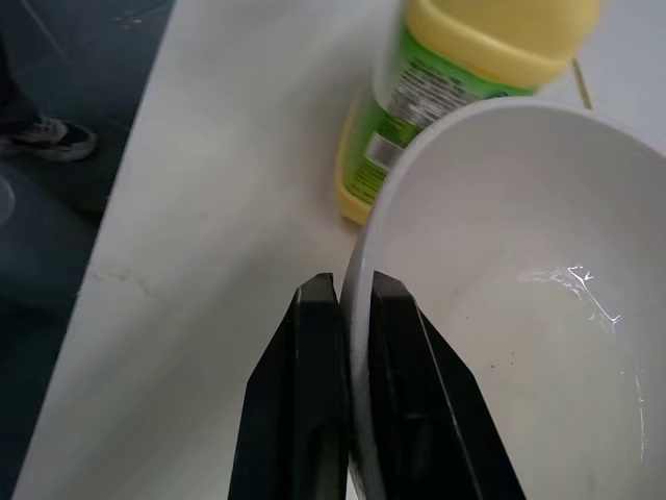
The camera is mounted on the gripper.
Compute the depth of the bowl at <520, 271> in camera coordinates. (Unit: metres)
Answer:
about 0.146 metres
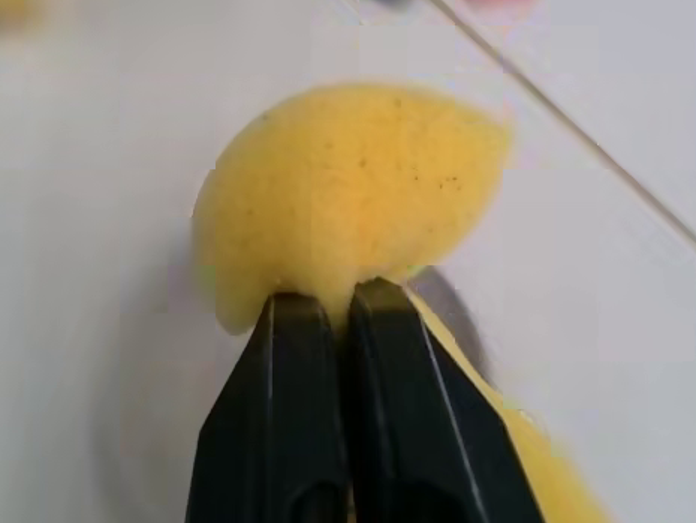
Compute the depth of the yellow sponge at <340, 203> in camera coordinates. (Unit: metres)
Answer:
about 0.090 metres
